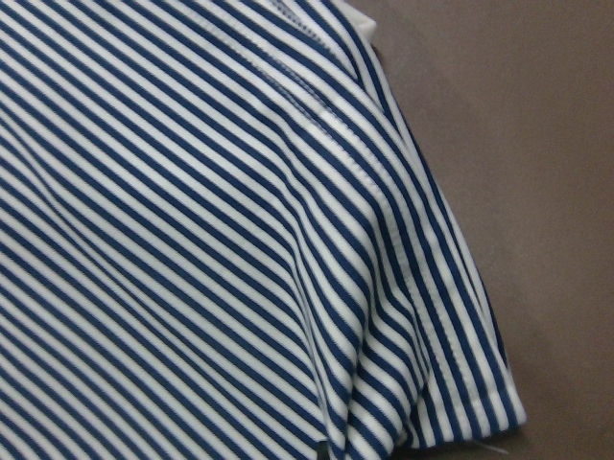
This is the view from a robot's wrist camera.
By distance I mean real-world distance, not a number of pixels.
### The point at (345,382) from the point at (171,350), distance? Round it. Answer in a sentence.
The segment joining the point at (345,382) and the point at (171,350) has a length of 3 inches.

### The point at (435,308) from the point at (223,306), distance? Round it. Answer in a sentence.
The segment joining the point at (435,308) and the point at (223,306) has a length of 3 inches.

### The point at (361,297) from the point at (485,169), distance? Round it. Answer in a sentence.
The segment joining the point at (361,297) and the point at (485,169) has a length of 3 inches.

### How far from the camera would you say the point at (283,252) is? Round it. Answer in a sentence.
The camera is separated from the point at (283,252) by 7 inches.

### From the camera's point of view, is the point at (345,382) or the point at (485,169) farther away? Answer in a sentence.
In this photo, of the point at (485,169) and the point at (345,382), the more distant one is the point at (485,169).

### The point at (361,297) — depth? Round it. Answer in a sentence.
From where the picture was taken, the point at (361,297) is about 6 inches away.

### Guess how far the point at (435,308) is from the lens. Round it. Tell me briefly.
The point at (435,308) is at a depth of 6 inches.

